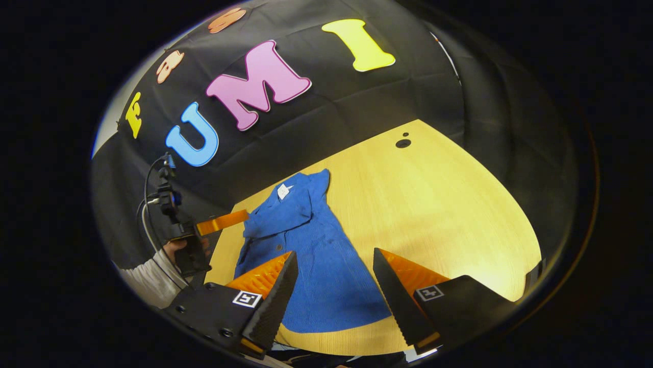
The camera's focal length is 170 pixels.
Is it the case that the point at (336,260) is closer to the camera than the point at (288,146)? Yes.
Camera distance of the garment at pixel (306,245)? ~0.377 m.
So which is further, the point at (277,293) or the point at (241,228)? The point at (241,228).
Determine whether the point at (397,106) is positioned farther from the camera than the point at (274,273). Yes.
